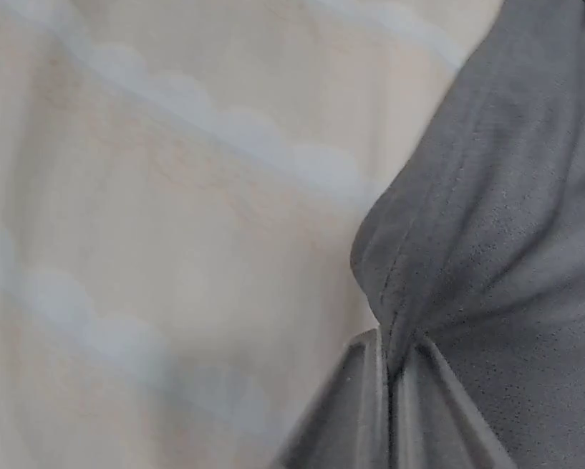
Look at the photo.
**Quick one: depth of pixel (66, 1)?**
12.6 centimetres

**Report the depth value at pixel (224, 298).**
11.2 centimetres

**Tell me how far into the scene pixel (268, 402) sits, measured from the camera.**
10.8 centimetres

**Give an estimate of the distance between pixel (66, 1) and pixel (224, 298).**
13.2 centimetres

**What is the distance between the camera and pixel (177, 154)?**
11.8 centimetres

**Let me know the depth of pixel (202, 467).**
10.4 centimetres

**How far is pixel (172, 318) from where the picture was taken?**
11.0 centimetres

